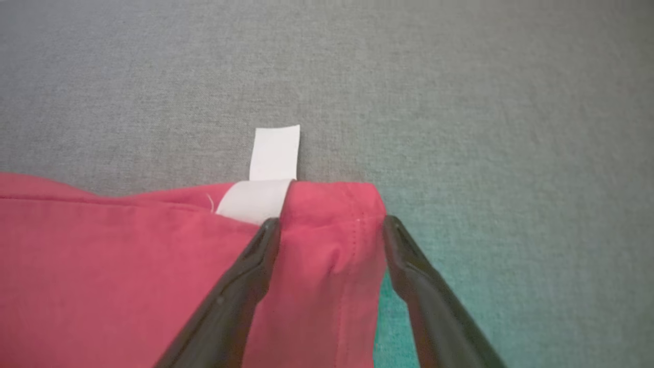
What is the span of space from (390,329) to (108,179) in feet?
0.544

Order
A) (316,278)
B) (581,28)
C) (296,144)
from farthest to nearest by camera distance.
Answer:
(581,28) → (296,144) → (316,278)

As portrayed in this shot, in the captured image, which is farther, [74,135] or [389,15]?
[389,15]

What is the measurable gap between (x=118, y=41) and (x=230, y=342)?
0.222 m

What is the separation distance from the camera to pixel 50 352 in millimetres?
100

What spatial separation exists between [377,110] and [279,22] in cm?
9.6

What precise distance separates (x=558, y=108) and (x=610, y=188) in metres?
0.052

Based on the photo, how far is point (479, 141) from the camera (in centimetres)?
13.6

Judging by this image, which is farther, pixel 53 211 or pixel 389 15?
pixel 389 15

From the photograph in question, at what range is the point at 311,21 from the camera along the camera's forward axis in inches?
6.59

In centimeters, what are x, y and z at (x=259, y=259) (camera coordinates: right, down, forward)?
(-2.3, 1.8, 8.4)

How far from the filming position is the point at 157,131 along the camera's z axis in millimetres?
142

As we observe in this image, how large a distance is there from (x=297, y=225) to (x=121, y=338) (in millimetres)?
87

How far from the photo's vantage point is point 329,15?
0.169 metres

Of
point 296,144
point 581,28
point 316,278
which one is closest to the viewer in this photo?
point 316,278

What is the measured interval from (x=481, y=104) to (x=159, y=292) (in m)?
0.191

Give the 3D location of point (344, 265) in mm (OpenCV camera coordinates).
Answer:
(7, 26, 106)

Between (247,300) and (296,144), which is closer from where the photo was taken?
(247,300)

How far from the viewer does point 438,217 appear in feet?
0.409

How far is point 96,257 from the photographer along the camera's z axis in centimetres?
11.0

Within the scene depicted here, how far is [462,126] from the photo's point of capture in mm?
139

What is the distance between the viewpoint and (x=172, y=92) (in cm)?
15.1

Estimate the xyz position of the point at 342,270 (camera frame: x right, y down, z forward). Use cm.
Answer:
(0.6, 2.8, 10.6)
